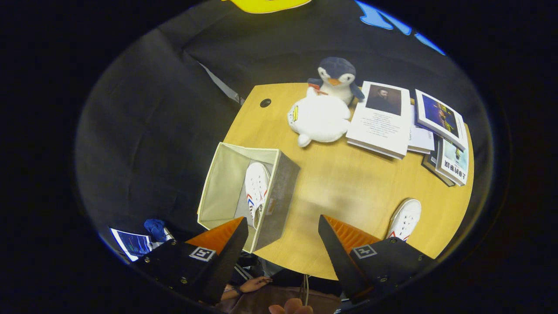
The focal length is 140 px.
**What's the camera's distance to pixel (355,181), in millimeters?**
approx. 368 millimeters

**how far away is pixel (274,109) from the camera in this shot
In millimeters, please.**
approx. 574 millimeters

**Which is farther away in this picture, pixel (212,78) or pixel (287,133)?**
pixel (212,78)

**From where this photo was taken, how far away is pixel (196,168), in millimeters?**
approx. 904 millimeters

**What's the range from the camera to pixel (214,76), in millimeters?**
approx. 803 millimeters

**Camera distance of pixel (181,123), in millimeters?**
approx. 707 millimeters

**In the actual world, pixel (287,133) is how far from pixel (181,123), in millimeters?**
approx. 711 millimeters

